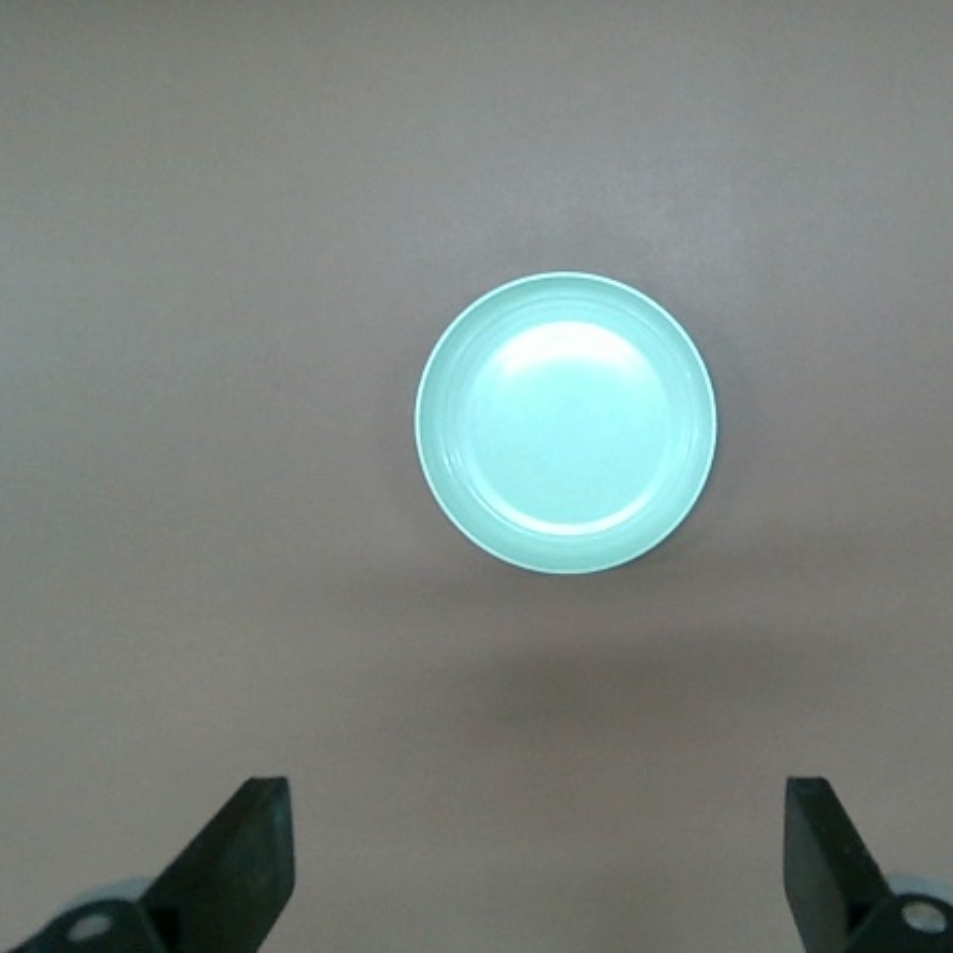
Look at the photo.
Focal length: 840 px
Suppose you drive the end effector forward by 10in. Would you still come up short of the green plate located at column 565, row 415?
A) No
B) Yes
B)
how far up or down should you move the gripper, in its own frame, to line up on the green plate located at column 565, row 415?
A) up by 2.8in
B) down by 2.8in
A)
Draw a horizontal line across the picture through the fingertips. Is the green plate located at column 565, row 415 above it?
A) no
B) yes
B)
